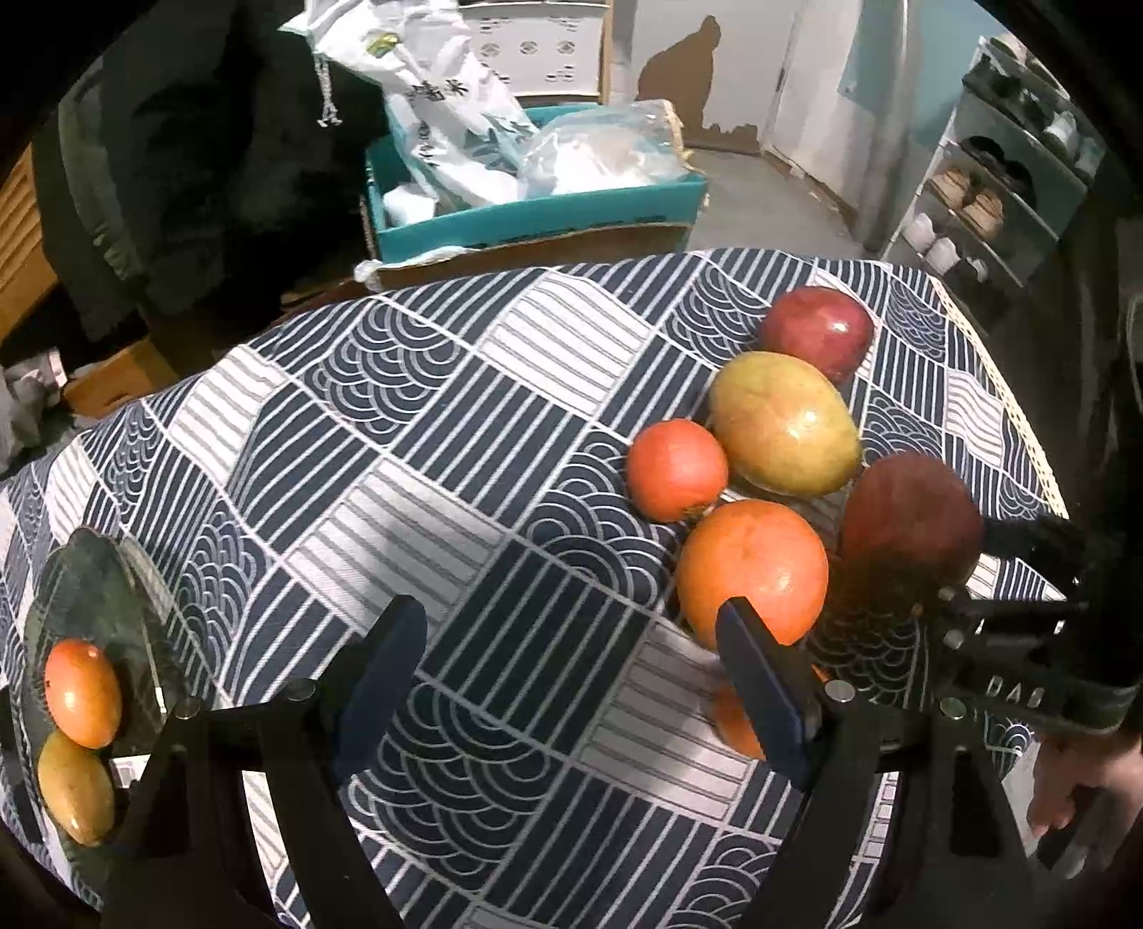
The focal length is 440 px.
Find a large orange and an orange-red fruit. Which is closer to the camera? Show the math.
Large orange: at (751, 549), depth: about 15.0 cm
Orange-red fruit: at (676, 466), depth: about 17.7 cm
Compare the depths: 15.0 < 17.7
Closer to the camera: large orange
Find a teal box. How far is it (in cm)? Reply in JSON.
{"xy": [537, 217], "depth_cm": 36.0}
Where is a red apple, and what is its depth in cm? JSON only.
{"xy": [823, 327], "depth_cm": 19.4}
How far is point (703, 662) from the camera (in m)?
0.177
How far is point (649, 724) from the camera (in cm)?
16.3
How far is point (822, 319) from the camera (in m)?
0.194
